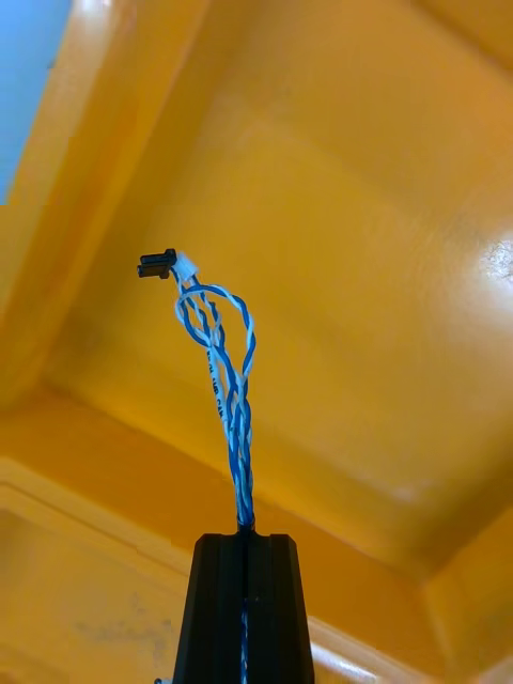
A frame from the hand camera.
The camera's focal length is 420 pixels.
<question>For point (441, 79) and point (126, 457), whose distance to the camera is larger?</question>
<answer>point (126, 457)</answer>
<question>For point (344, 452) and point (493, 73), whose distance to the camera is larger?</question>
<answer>point (344, 452)</answer>
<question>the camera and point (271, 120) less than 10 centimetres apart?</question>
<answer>no</answer>
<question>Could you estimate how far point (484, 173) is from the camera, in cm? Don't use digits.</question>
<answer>twenty centimetres</answer>
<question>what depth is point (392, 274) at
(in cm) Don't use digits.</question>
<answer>twenty-two centimetres</answer>
